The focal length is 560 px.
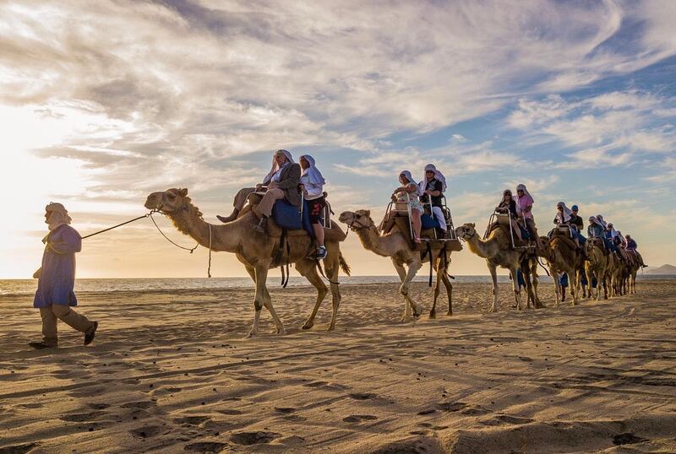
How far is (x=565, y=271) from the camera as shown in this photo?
2072 cm

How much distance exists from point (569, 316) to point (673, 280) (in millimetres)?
69016

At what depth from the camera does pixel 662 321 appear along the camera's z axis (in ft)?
38.5

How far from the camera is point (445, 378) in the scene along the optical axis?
5.70m

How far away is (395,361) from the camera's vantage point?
670 cm

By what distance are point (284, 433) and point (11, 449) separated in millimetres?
1772

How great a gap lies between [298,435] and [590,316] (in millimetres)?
11345

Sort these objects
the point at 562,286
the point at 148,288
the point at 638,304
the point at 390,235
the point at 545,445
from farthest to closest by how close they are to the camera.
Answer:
the point at 148,288 → the point at 562,286 → the point at 638,304 → the point at 390,235 → the point at 545,445

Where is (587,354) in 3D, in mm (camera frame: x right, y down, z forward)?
(3192, 1637, 7098)

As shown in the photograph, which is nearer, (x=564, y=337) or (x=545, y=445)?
(x=545, y=445)

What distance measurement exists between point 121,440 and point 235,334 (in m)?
7.23

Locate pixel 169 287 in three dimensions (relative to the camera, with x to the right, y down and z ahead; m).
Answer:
(-18.64, 6.68, 61.38)

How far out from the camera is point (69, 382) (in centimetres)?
561

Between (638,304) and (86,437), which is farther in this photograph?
(638,304)

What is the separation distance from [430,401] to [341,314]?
39.5 feet

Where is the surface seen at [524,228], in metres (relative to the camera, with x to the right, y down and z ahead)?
(6.10, 0.04, 18.17)

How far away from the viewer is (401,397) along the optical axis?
495 cm

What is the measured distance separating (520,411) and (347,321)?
9707 mm

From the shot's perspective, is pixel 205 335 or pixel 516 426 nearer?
pixel 516 426

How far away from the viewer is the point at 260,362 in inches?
266

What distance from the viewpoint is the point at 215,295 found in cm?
3030

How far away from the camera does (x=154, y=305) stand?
2136 cm

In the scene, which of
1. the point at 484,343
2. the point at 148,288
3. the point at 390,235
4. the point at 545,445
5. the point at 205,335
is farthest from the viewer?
the point at 148,288
